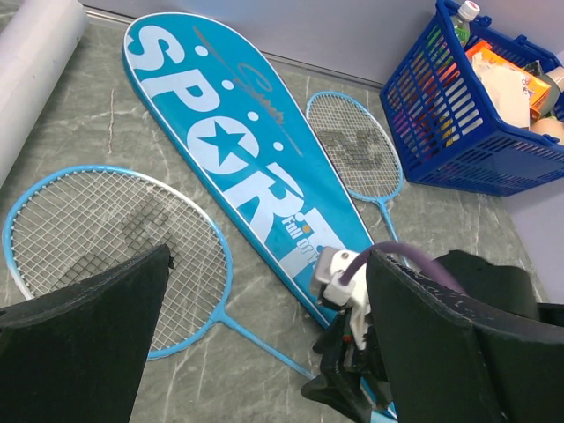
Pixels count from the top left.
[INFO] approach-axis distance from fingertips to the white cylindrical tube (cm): 30.8
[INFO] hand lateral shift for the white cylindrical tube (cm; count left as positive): +26.7
